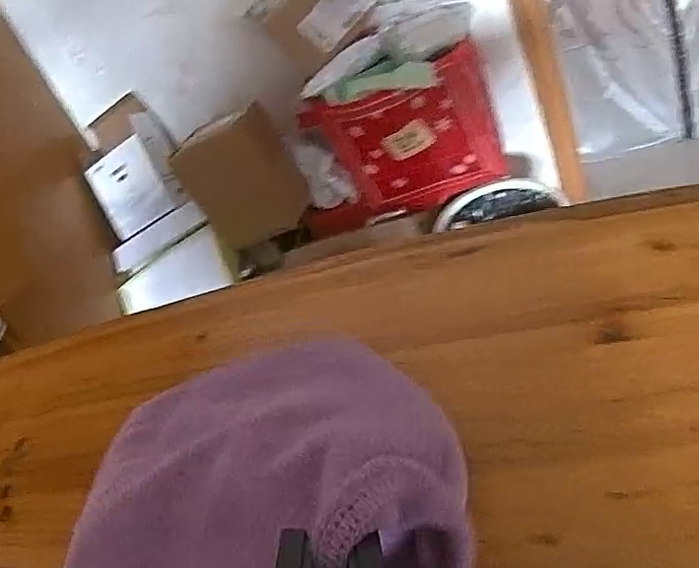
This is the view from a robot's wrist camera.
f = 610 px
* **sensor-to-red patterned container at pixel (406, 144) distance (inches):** 39.8
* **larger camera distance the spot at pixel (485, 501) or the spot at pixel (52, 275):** spot at pixel (52, 275)
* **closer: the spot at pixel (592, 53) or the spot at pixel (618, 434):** spot at pixel (618, 434)
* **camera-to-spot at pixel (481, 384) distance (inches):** 9.2
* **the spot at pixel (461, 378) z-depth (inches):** 9.5
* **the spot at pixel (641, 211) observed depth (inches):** 10.9
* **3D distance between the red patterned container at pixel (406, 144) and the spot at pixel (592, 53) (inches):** 28.9
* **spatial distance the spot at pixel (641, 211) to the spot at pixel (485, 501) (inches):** 6.7
